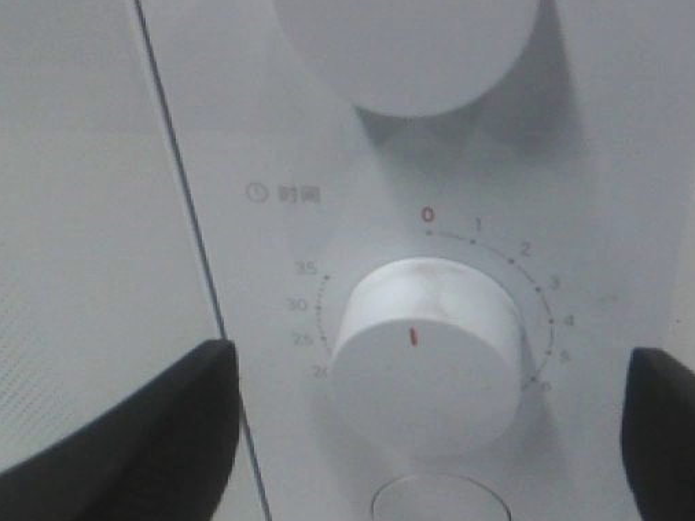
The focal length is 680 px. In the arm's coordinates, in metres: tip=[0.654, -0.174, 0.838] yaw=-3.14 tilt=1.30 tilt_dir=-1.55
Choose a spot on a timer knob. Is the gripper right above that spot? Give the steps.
Timer knob: pixel (427, 353)
Where the gripper would land: (438, 392)
Error right in the picture ≈ -0.002 m
Error up in the picture ≈ 0.005 m
Picture right, in the arm's axes = (cos(yaw), sin(yaw)) = (cos(-3.14), sin(-3.14)) = (-1.000, -0.002)
Picture up, in the arm's axes = (-sin(yaw), cos(yaw)) = (0.002, -1.000)
Move = error right * picture right + error up * picture up = -0.002 * (-1.000, -0.002) + 0.005 * (0.002, -1.000) = (0.002, -0.005) m
Goal = tip + move = (0.654, -0.174) + (0.002, -0.005) = (0.656, -0.179) m
Length of the move = sqrt(0.002^2 + (-0.005)^2) = 0.005 m
Lined up (within 0.02 m)? 0.005 < 0.02, so yes
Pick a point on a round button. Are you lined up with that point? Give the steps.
Round button: pixel (440, 513)
Where the gripper would land: (438, 392)
Error right in the picture ≈ -0.003 m
Error up in the picture ≈ 0.015 m (measured parallel to the ground, though from here the point appears below the landing spot)
Picture right, in the arm's axes = (cos(yaw), sin(yaw)) = (cos(-3.14), sin(-3.14)) = (-1.000, -0.002)
Picture up, in the arm's axes = (-sin(yaw), cos(yaw)) = (0.002, -1.000)
Move = error right * picture right + error up * picture up = -0.003 * (-1.000, -0.002) + 0.015 * (0.002, -1.000) = (0.003, -0.015) m
Goal = tip + move = (0.654, -0.174) + (0.003, -0.015) = (0.657, -0.189) m
Length of the move = sqrt(0.003^2 + (-0.015)^2) = 0.015 m
Lined up (within 0.02 m)? 0.015 < 0.02, so yes
